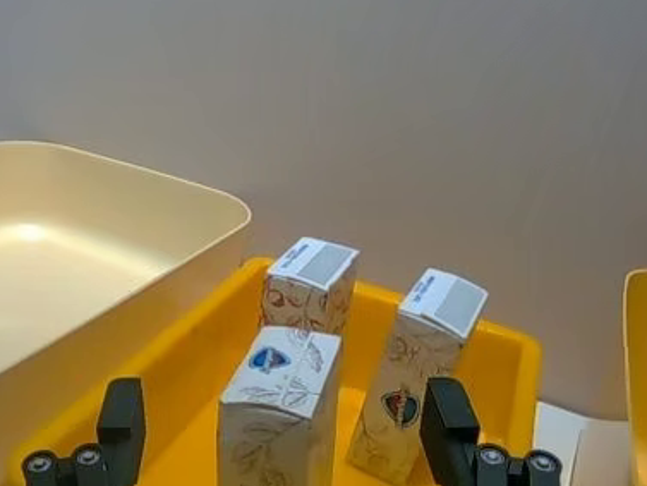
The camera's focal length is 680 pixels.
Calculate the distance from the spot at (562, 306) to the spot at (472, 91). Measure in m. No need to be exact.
Approximately 0.15 metres.
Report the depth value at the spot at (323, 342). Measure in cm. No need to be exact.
Approximately 28 centimetres.
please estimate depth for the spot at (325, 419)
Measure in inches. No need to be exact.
Approximately 10 inches.
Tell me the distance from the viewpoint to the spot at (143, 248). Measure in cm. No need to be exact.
Approximately 54 centimetres.
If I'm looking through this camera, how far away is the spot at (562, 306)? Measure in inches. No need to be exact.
Approximately 18 inches.
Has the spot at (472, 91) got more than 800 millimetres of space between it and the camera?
No.
